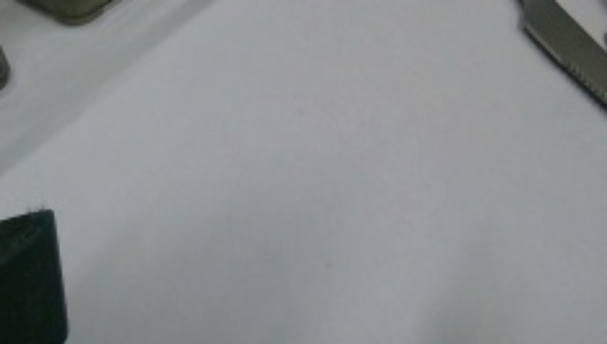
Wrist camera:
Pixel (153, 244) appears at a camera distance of 15.9 centimeters.
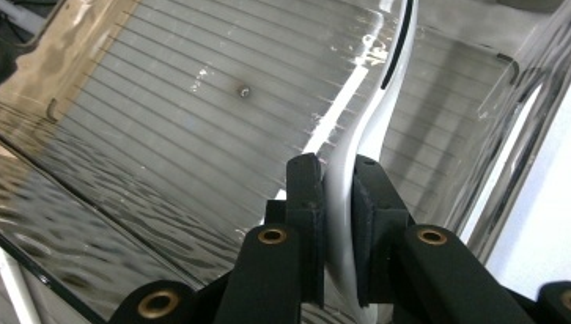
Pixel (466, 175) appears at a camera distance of 16.0 centimeters.
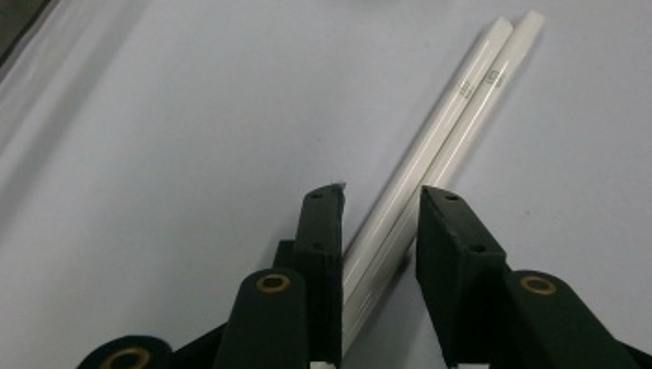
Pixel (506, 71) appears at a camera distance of 13.4 centimeters.
